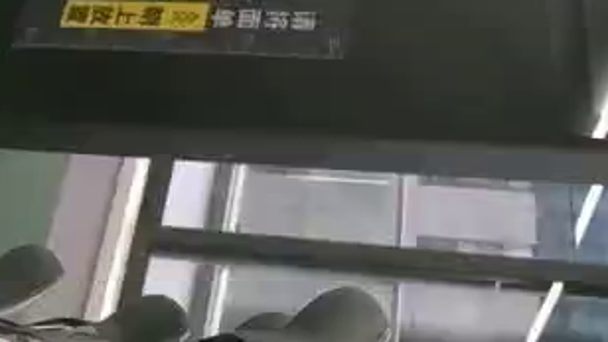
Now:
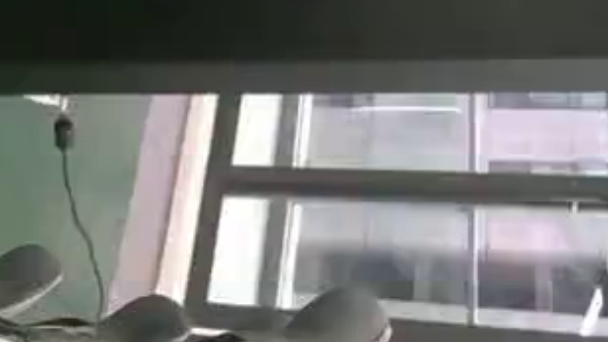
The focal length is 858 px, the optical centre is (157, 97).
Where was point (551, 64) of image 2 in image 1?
[446, 148]
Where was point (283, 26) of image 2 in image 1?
[192, 94]
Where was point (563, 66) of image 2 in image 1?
[457, 150]
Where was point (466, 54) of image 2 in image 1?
[366, 133]
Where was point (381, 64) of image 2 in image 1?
[285, 137]
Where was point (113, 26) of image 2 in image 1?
[26, 83]
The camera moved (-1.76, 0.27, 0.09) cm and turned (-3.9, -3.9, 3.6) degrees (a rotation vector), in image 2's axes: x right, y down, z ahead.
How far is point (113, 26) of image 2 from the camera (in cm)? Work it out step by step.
Match in image 1: (26, 83)
Lens distortion: small
Corrected for the turn = (26, 83) rotated by (3.9, 3.9, -3.6) degrees = (82, 31)
Shift in x = 82 - 113 = -31 px
Pixels from centre = 82 - 157 = -75 px
Depth = (focal length × move right - pixels from centre × move ahead) / shift = (858 × (-1.76) - (-75) × 0.09) / (-31) = (-1510.08 - (-6.75)) / (-31) = -1503.33 / (-31) = 48.5 cm
